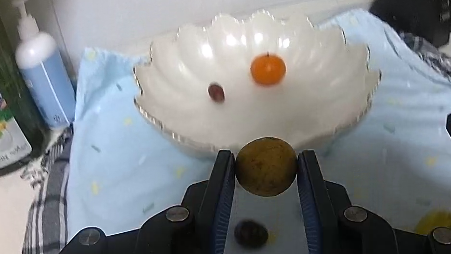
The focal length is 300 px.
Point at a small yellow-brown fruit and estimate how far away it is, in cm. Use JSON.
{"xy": [264, 161], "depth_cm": 11.5}
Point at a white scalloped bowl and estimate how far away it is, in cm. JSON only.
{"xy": [323, 93], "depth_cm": 37.5}
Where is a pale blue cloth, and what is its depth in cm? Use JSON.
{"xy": [398, 165], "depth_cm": 29.0}
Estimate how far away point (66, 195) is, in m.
0.24
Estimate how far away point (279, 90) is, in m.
0.39
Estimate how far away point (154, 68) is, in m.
0.35
